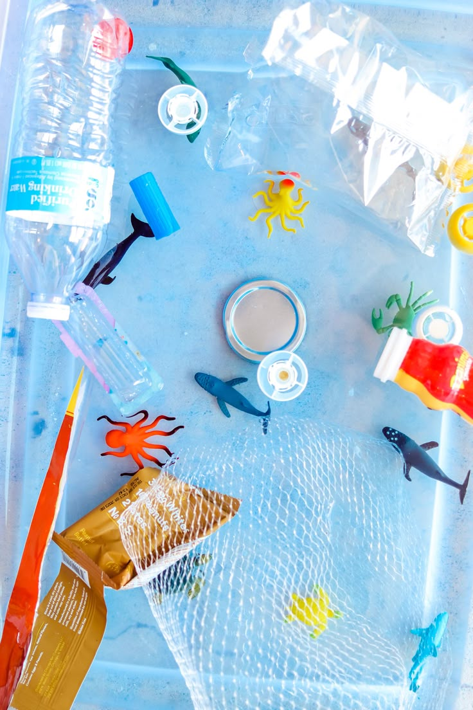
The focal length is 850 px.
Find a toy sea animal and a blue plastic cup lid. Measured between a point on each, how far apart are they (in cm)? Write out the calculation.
Toy sea animal: pixel (182, 80), depth ≈ 65.4 cm
Blue plastic cup lid: pixel (154, 205), depth ≈ 64.8 cm
Gap across the image ≈ 9.9 cm
Depth gap = 65.4 - 64.8 = 0.6 cm
Distance = √(gap across the image² + depth gap²) = √(9.9² + 0.6²) = 9.9 cm
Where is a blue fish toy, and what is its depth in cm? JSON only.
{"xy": [427, 647], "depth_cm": 63.3}
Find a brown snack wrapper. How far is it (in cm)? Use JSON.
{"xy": [146, 526], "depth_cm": 63.5}
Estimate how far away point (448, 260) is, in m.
0.670
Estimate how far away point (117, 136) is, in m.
0.671
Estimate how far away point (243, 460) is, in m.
0.662
